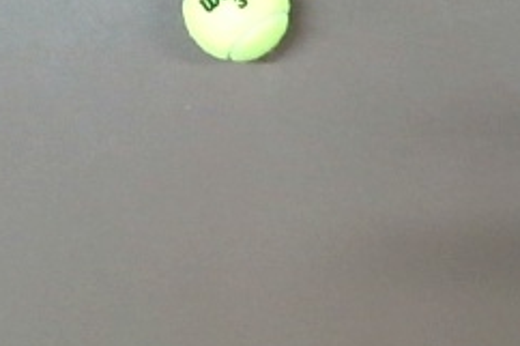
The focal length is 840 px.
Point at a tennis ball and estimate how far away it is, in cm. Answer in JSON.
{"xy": [237, 7], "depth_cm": 51.6}
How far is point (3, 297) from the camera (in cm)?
61.3
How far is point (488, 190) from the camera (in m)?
0.598
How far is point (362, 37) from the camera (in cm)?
57.9
